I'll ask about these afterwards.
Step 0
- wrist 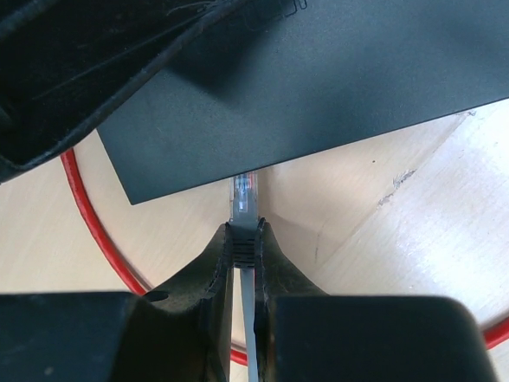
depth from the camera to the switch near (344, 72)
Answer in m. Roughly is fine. 0.11
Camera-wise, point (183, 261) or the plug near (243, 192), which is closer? plug near (243, 192)
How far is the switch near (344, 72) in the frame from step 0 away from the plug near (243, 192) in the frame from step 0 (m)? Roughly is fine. 0.06
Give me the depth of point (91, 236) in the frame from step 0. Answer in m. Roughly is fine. 0.19
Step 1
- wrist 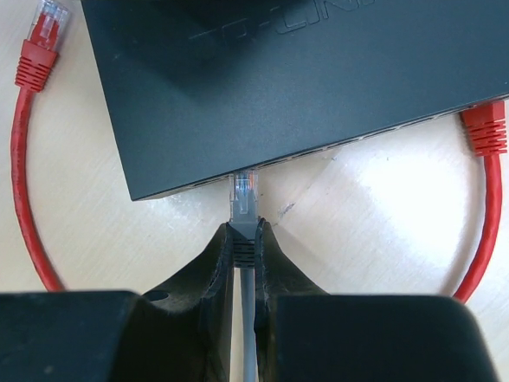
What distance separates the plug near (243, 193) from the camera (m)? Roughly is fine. 0.14
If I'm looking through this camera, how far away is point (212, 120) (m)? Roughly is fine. 0.13
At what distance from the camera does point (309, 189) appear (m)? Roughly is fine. 0.16
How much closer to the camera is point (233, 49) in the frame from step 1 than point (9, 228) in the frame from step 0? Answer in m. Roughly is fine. 0.08
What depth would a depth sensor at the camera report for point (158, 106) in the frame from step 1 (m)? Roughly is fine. 0.13
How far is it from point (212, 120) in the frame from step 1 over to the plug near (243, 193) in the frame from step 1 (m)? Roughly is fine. 0.03
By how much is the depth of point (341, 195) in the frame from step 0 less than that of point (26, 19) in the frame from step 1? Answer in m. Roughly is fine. 0.02
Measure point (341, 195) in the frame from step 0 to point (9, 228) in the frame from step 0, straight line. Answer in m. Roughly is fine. 0.19
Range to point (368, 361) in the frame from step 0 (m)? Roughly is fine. 0.03
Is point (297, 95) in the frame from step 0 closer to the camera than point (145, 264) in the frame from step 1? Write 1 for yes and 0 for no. 1
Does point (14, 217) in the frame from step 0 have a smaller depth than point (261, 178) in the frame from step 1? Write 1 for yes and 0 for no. 0
